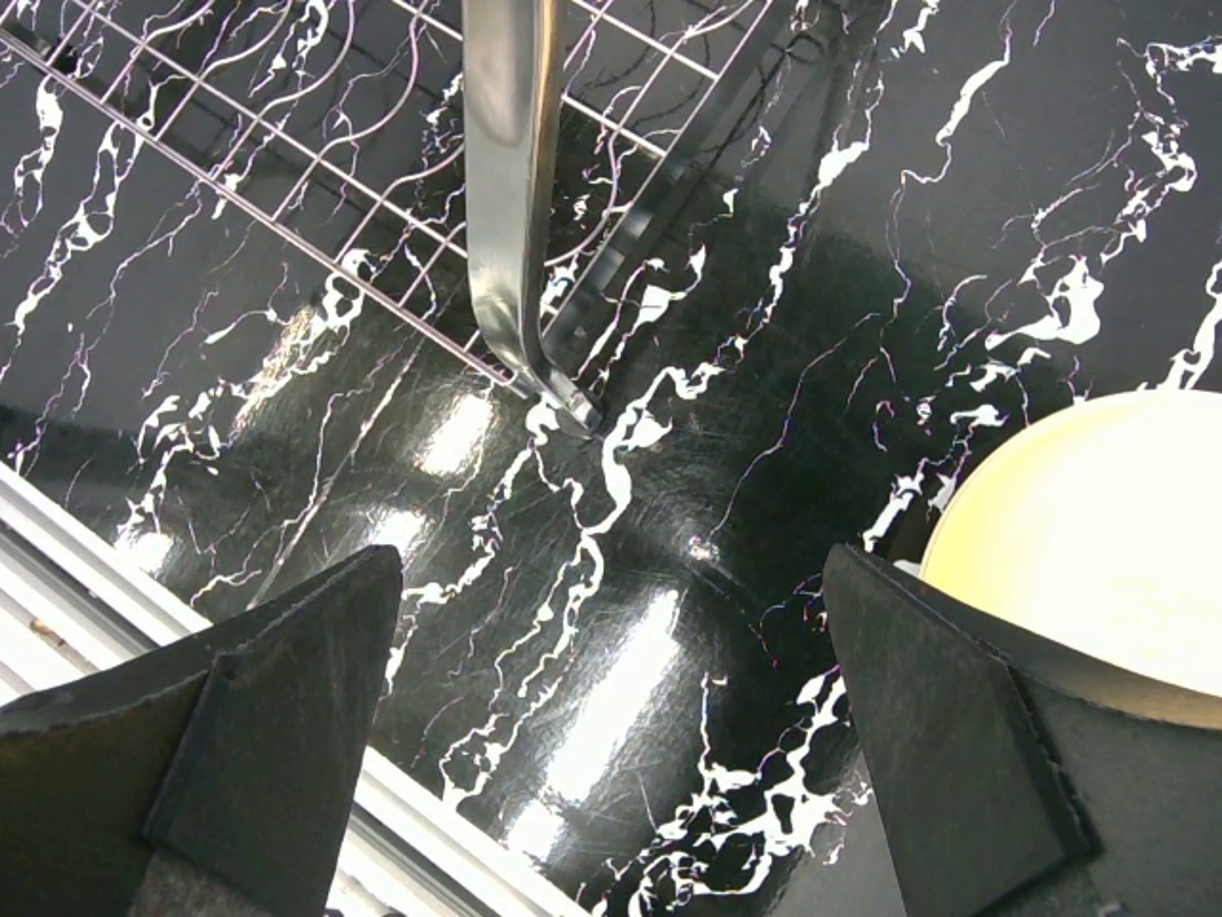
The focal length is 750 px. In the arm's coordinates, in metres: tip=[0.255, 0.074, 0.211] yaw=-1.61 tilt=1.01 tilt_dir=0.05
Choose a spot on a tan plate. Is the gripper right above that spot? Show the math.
Tan plate: pixel (1079, 535)
Spot straight below the gripper: (672, 566)
Gap right in the image ≈ 0.173 m
Gap up in the image ≈ 0.012 m
Image right, in the arm's axes = (cos(yaw), sin(yaw)) = (cos(-1.61), sin(-1.61)) = (-0.039, -0.999)
Image up, in the arm's axes = (-sin(yaw), cos(yaw)) = (0.999, -0.039)
Move = gap right * image right + gap up * image up = 0.173 * (-0.039, -0.999) + 0.012 * (0.999, -0.039) = (0.005, -0.173) m
Goal = tip + move = (0.255, 0.074) + (0.005, -0.173) = (0.260, -0.099) m
Length of the move = sqrt(0.005^2 + (-0.173)^2) = 0.173 m
Lined up (within 0.02 m)? 0.173 >= 0.02, so no
